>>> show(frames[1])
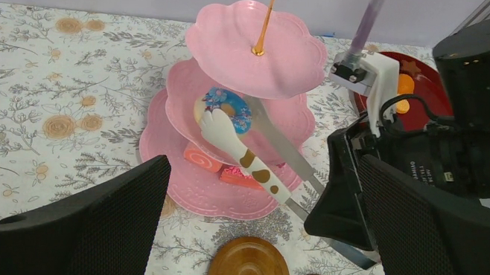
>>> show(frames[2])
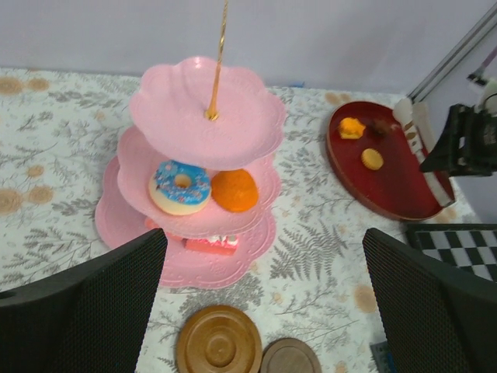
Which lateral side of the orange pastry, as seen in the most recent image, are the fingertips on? right
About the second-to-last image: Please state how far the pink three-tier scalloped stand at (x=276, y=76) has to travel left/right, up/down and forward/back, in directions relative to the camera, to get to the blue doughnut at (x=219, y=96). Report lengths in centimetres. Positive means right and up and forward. (-6.2, -2.1, 1.2)
